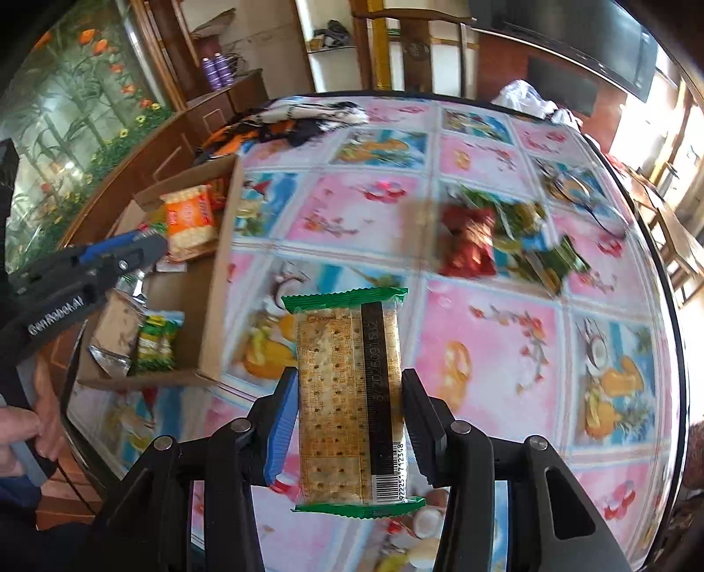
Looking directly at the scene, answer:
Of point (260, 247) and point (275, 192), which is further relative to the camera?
point (275, 192)

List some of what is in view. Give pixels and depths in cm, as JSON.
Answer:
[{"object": "box", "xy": [211, 308], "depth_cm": 20.0}, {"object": "patterned tablecloth", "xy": [484, 352], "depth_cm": 19.0}, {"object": "long cracker packet", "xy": [349, 396], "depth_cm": 10.8}]

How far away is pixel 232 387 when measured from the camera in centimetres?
20.2

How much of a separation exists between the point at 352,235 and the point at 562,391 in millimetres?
244

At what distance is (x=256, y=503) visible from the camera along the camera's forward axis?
15.4cm

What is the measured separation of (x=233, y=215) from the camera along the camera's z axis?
0.281m

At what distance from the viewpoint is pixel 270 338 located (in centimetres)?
22.0

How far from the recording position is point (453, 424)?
2.94 inches

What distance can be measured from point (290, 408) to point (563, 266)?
9.75 inches

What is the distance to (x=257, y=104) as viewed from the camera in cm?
125.0

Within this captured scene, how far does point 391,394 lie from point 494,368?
0.403ft

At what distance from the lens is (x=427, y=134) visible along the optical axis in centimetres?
35.6

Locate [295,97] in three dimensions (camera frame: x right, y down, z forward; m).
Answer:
(-0.126, -0.501, 0.507)

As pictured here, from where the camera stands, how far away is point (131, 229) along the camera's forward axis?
311 millimetres

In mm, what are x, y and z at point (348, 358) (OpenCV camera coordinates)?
(0, 24, 115)

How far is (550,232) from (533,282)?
0.281 feet

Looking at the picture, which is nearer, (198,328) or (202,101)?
(198,328)

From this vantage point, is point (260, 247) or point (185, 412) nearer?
point (185, 412)
